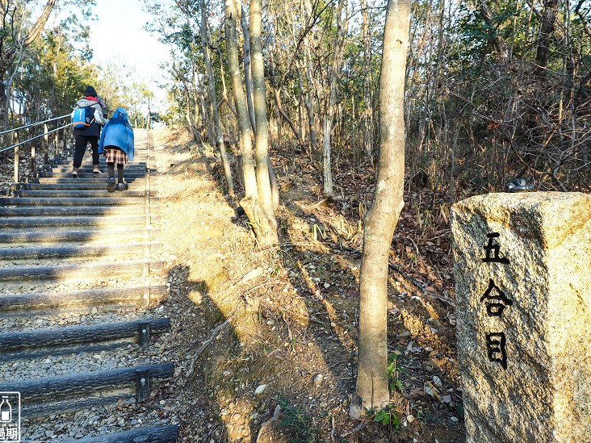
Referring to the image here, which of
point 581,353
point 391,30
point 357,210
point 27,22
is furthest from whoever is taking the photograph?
point 27,22

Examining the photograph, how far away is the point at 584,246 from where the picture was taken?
1761 mm

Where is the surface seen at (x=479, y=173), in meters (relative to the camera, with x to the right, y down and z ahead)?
(3.29, -0.87, 6.84)

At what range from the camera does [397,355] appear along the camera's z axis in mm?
3103

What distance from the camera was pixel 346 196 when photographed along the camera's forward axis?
288 inches

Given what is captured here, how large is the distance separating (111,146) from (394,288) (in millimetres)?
5944

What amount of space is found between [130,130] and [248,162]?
11.8ft

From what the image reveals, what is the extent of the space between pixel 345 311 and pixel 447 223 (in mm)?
2812

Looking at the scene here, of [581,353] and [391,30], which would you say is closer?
[581,353]

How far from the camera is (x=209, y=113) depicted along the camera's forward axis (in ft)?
47.7

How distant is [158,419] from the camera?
3422 millimetres

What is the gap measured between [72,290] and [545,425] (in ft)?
16.3

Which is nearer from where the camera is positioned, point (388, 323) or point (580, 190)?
point (388, 323)

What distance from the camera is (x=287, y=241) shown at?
5380 millimetres

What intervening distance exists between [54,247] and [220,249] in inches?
95.1

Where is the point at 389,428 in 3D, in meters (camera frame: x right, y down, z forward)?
(0.61, 1.34, 2.47)

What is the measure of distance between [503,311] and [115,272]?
4888 mm

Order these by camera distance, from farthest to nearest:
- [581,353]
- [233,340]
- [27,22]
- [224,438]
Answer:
[27,22] → [233,340] → [224,438] → [581,353]

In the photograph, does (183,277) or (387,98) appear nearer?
(387,98)

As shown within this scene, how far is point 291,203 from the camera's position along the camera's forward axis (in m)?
6.99

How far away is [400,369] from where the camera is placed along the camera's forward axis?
285 centimetres

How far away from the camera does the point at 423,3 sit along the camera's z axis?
7.04 m

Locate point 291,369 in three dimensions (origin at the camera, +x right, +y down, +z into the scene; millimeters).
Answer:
(-32, 1255, 3229)
